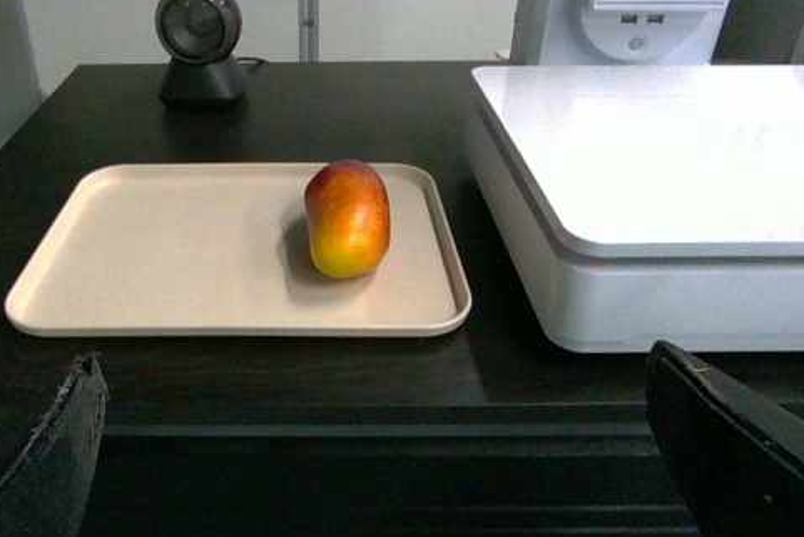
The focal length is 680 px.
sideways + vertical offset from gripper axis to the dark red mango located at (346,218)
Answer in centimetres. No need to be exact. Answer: It's 2 centimeters right and 16 centimeters down.
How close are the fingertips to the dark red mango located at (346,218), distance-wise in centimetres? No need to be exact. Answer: 35 centimeters away.
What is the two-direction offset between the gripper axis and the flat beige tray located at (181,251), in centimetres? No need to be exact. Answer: It's 10 centimeters left and 21 centimeters down.
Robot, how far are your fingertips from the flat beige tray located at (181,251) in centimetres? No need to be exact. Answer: That's about 41 centimeters.
